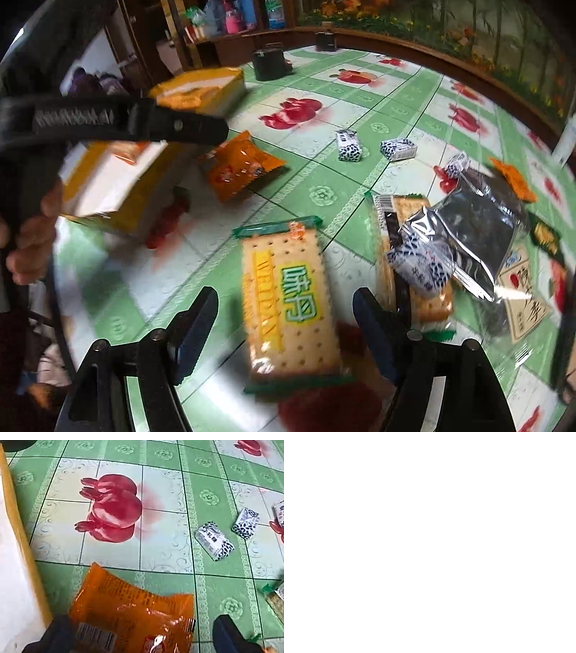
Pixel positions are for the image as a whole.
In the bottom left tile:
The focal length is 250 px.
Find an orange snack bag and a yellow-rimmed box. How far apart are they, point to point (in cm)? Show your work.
Orange snack bag: at (132, 620), depth ≈ 16.6 cm
Yellow-rimmed box: at (15, 506), depth ≈ 16.3 cm
Offset across the image ≈ 11.8 cm
Depth offset = 16.6 - 16.3 = 0.3 cm
Total distance = √(offset across the image² + depth offset²) = √(11.8² + 0.3²) = 11.8 cm
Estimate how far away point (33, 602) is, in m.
0.17
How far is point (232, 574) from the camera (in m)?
0.22
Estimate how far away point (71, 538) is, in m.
0.21
